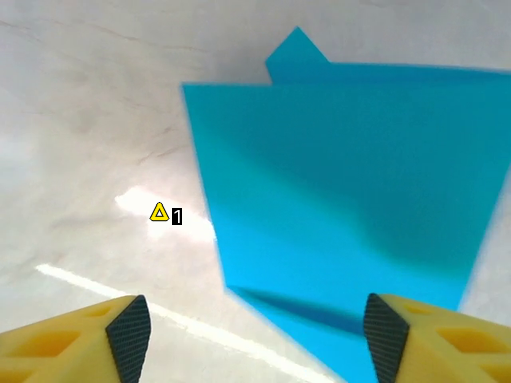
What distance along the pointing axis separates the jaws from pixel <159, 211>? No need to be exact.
6 cm
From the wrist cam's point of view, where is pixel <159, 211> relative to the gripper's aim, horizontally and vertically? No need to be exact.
Left: 4 cm / up: 0 cm
